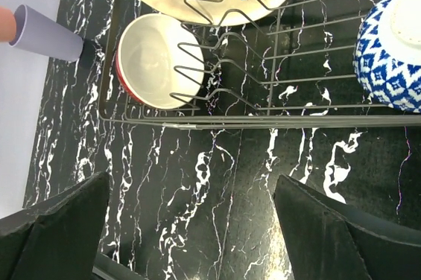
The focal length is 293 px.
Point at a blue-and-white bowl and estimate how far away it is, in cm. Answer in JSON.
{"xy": [394, 42], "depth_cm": 21.9}
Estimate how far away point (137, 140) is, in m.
0.493
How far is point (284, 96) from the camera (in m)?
0.342
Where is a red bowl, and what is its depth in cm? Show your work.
Location: (148, 57)
Edges: (117, 44), (202, 78)
Size in the image = sqrt((202 - 117)^2 + (78 - 44)^2) = 92 px
Real size ≈ 11.6 cm
Depth = focal length * real size / size in the image = 293 * 11.6 / 92 = 36.9 cm
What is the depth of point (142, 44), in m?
0.361
